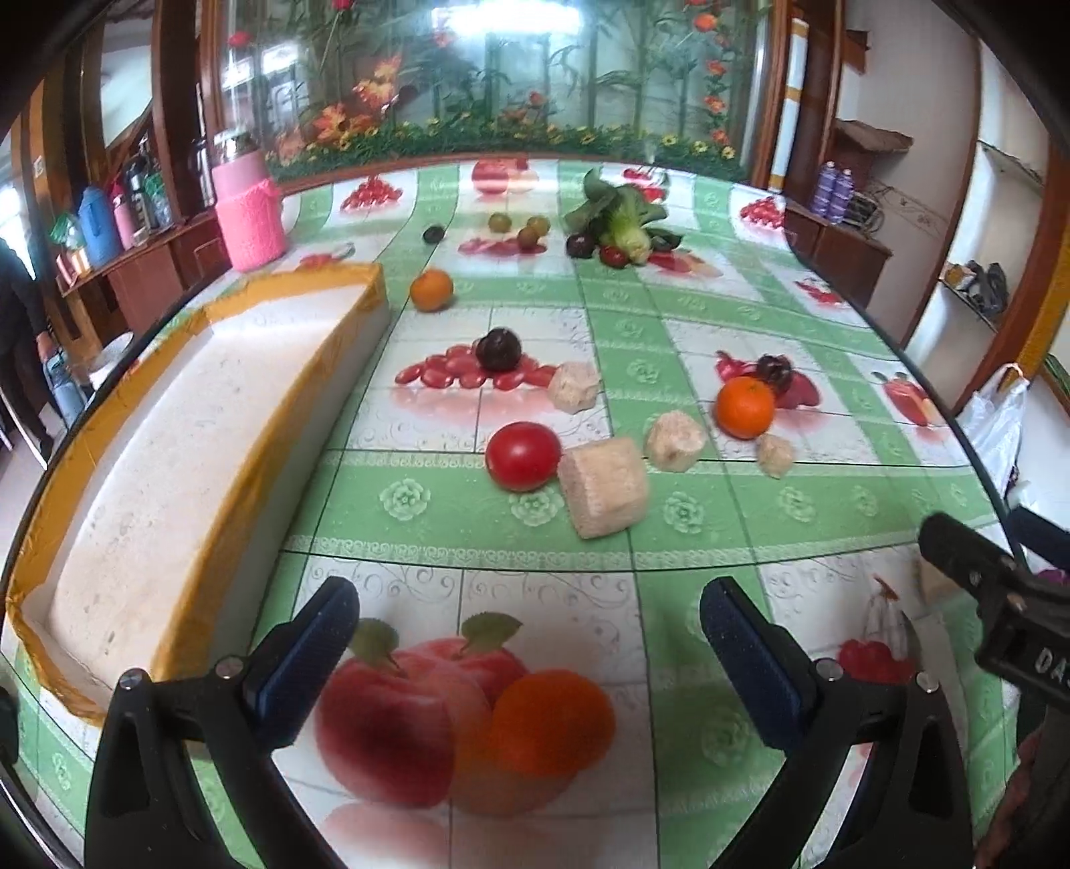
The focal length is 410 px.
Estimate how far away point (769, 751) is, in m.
0.104
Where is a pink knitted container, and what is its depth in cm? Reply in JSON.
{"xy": [251, 218], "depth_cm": 32.6}
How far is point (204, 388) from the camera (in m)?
0.224
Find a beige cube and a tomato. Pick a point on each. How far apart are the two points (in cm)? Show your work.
Beige cube: at (603, 474), depth ≈ 14.8 cm
Tomato: at (521, 456), depth ≈ 16.5 cm
Difference in the image plane ≈ 3.1 cm
Depth difference = 16.5 − 14.8 = 1.7 cm
Total distance = √(difference in the image plane² + depth difference²) = √(3.1² + 1.7²) = 3.5 cm
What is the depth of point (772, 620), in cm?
14.0
